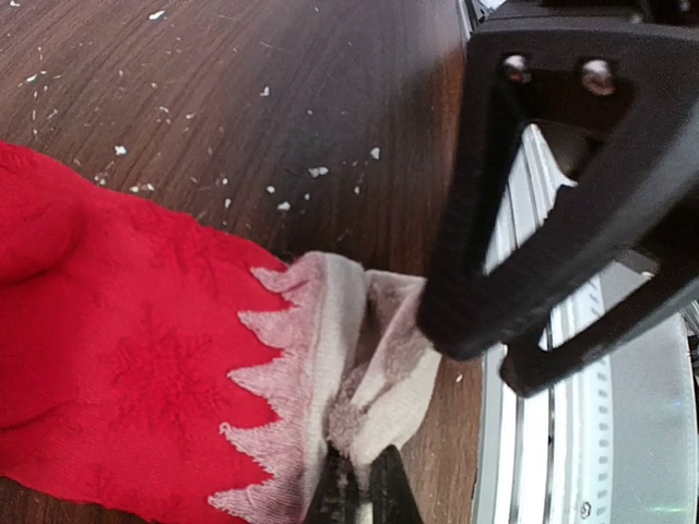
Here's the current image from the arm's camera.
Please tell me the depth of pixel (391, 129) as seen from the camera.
About 6.3in.
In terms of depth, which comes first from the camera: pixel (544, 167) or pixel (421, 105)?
Pixel (421, 105).
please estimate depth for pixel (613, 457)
The depth is 7.2in.
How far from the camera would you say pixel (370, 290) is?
About 4.0in from the camera.
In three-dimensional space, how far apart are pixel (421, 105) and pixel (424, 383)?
Just about 5.9in.
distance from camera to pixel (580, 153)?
Around 3.8in.
